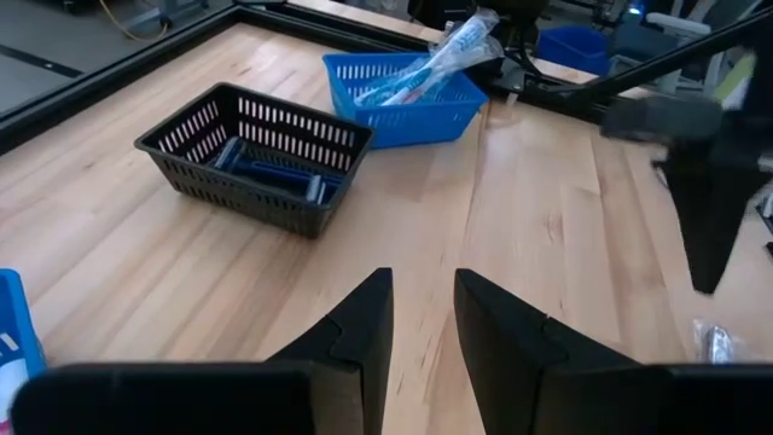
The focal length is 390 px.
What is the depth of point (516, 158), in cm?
44.6
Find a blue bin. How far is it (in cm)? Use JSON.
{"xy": [428, 121], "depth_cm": 40.4}
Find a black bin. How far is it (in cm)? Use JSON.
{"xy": [302, 139], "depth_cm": 36.3}
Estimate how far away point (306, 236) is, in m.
0.311
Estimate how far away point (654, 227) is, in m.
0.400
